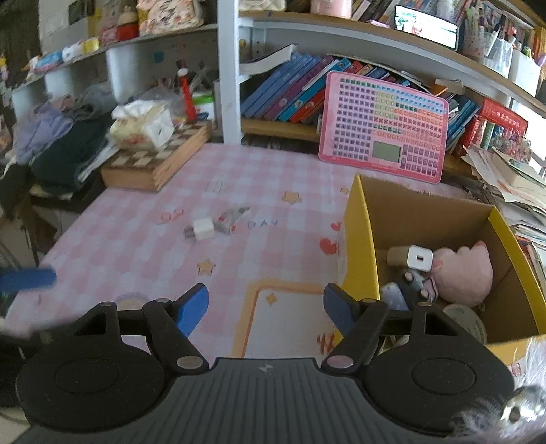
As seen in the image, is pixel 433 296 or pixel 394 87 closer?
pixel 433 296

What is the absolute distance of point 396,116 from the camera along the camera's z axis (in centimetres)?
49.6

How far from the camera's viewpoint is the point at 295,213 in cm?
42.4

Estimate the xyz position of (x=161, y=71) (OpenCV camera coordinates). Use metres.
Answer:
(-0.385, -0.591, 0.779)

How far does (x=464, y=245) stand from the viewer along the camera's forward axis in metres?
0.311

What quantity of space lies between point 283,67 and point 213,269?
0.515 m

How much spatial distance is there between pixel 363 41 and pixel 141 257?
2.555 feet

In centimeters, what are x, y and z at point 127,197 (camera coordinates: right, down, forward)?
(-26.7, -5.8, 45.1)

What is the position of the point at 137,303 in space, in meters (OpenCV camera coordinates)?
(-0.160, 0.096, 0.286)

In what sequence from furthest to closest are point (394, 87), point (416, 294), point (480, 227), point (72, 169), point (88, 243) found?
point (394, 87) > point (72, 169) > point (88, 243) > point (480, 227) > point (416, 294)

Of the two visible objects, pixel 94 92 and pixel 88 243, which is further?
pixel 94 92

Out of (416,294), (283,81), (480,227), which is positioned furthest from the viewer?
(283,81)

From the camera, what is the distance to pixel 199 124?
0.607 metres

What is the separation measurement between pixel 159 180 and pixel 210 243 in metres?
0.188

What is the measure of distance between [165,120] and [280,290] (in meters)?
0.437

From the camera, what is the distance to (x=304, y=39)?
61.1 centimetres

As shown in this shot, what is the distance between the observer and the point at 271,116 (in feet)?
2.081

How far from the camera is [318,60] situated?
0.515 meters

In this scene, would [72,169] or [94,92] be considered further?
[94,92]

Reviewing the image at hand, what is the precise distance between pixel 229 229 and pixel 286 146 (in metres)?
0.344

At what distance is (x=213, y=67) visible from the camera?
29.52 inches

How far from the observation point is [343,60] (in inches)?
19.67

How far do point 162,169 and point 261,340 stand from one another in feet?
1.196
